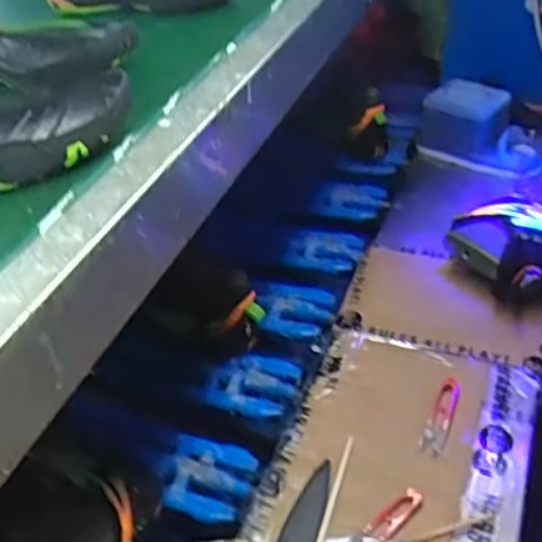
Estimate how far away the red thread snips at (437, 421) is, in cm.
72.9
